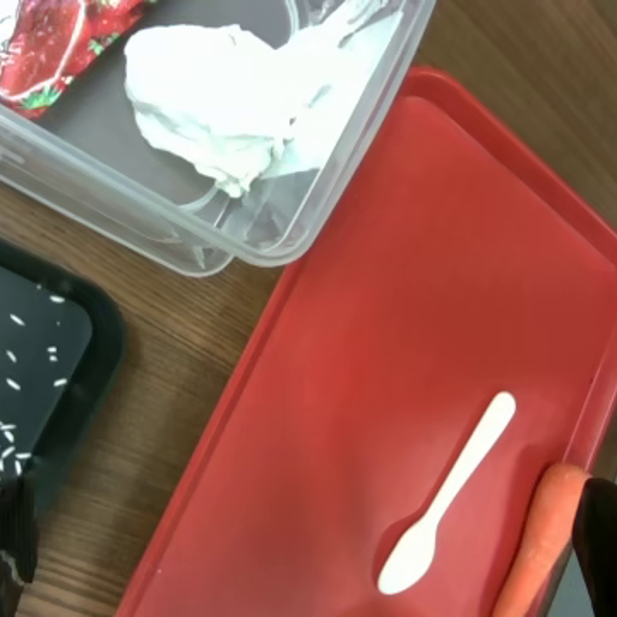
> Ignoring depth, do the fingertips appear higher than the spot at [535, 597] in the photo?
Yes
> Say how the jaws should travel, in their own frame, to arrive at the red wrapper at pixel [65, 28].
Left 108 millimetres, up 77 millimetres and forward 204 millimetres
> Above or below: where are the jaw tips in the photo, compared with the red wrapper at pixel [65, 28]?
Below
